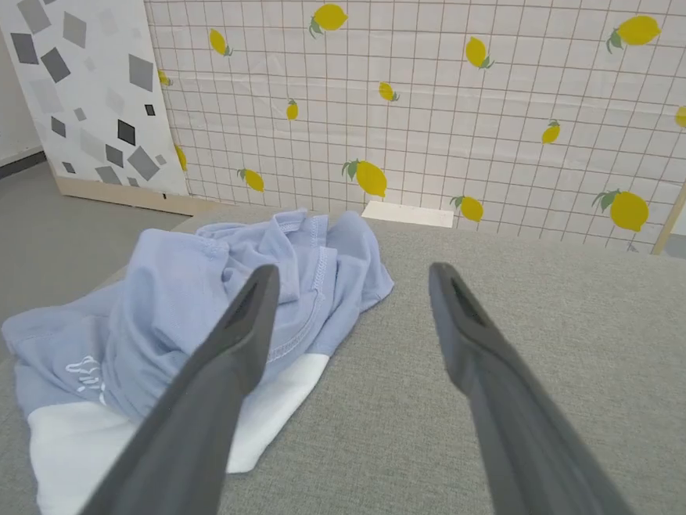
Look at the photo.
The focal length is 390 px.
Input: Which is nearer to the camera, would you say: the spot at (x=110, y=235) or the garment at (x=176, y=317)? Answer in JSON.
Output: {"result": "garment at (x=176, y=317)"}
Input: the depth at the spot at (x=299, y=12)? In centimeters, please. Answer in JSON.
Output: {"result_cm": 80.7}
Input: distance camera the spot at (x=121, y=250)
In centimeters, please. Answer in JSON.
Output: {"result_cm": 108.1}
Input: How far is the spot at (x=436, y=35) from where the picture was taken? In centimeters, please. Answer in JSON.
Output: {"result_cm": 76.6}
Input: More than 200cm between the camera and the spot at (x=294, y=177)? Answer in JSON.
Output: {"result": false}
